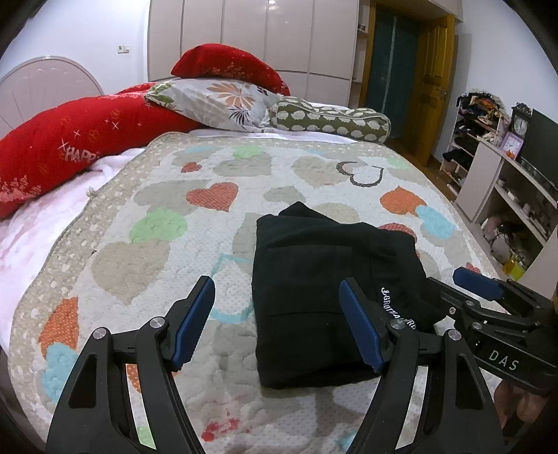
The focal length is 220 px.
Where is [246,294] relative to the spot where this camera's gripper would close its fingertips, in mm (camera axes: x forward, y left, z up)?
(90, 31, -36)

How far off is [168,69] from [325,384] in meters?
2.618

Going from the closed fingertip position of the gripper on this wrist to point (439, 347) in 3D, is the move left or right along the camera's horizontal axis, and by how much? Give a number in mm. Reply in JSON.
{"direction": "right", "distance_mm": 68}

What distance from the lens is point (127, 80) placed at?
50.28 inches

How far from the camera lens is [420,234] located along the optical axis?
305 mm

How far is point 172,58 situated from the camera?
152.0 cm

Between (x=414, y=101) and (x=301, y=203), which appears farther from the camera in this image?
(x=414, y=101)

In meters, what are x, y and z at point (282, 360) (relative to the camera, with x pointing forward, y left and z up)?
(0.131, -0.005, -0.093)

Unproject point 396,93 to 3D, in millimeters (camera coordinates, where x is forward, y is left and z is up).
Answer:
(2335, -1763, 1977)

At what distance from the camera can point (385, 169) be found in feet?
1.555

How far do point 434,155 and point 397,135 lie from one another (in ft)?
2.824

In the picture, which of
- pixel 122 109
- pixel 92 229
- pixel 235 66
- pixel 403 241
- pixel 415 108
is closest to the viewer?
pixel 403 241

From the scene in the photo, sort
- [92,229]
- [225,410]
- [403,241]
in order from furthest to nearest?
[92,229] > [403,241] > [225,410]

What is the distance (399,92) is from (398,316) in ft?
11.290

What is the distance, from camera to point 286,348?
137 mm

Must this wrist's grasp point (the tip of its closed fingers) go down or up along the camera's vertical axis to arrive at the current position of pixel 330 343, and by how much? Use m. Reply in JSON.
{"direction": "down", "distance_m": 0.048}

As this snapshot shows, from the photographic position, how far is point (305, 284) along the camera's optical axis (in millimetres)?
183

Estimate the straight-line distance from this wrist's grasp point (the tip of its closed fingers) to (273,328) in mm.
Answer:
46

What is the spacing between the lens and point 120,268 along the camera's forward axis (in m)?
0.228

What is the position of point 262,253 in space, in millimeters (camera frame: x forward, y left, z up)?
(227, 14, -26)

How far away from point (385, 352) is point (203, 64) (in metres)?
0.855

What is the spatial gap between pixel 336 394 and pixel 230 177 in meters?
0.392

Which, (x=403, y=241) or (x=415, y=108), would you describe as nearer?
(x=403, y=241)

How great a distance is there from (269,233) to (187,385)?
0.605 ft

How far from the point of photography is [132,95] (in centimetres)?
49.8

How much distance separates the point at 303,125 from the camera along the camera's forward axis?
64.2 cm

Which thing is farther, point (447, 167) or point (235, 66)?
point (447, 167)
